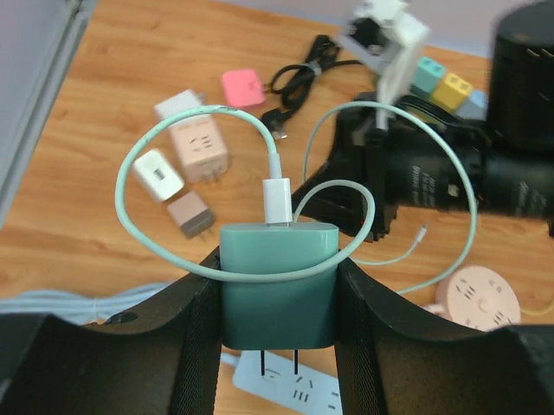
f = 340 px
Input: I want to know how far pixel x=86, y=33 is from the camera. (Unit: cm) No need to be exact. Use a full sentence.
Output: Seen from the camera, pixel x=86, y=33 lies at a depth of 50 centimetres.
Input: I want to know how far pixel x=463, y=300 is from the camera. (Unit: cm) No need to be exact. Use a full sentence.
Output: Seen from the camera, pixel x=463, y=300 lies at a depth of 42 centimetres.
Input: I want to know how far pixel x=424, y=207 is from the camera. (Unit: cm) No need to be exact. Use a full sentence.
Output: Seen from the camera, pixel x=424, y=207 lies at a depth of 23 centimetres.
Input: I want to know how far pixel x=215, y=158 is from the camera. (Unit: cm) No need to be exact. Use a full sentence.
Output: Seen from the camera, pixel x=215, y=158 lies at a depth of 41 centimetres.
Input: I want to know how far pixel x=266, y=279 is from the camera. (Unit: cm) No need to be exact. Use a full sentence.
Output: Seen from the camera, pixel x=266, y=279 lies at a depth of 11 centimetres.
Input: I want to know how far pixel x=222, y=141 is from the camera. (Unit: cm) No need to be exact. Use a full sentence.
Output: Seen from the camera, pixel x=222, y=141 lies at a depth of 41 centimetres.
